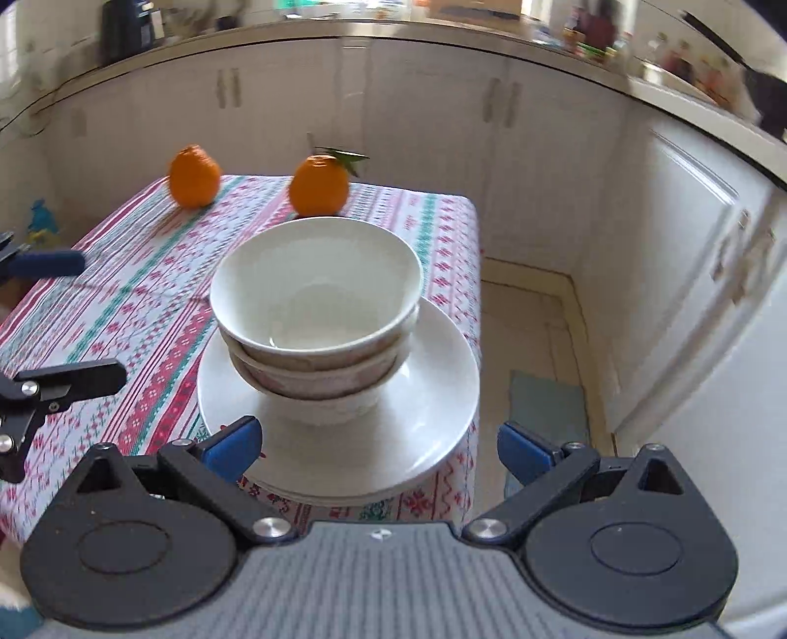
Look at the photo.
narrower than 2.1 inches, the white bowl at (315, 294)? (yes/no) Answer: No.
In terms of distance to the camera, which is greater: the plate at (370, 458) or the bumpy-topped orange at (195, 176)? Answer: It's the bumpy-topped orange.
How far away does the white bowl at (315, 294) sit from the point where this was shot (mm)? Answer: About 226 millimetres.
